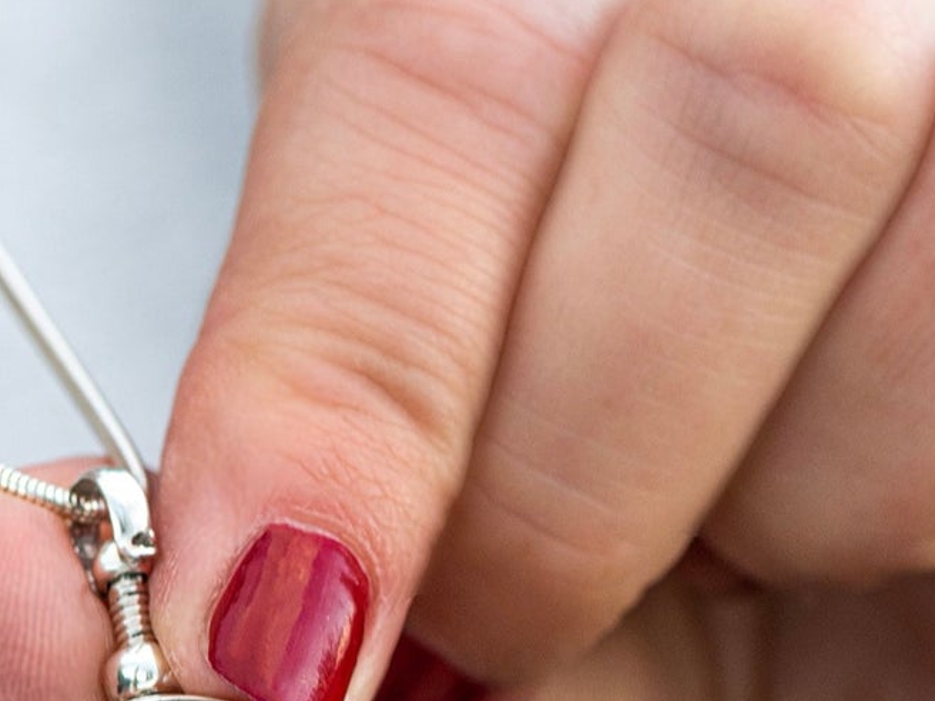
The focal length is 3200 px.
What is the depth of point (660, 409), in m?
0.223
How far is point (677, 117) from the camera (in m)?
0.220
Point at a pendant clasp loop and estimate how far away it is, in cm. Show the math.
Position in the image: (121, 579)
Edges: (103, 468), (140, 694)
Size in the image = √((140 − 103)² + (694 − 468)²) = 229 px
Actual size ≈ 1.5 cm
Depth = focal length × actual size ÷ size in the image = 3200 × 1.5 ÷ 229 = 21.0 cm
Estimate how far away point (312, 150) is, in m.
0.225
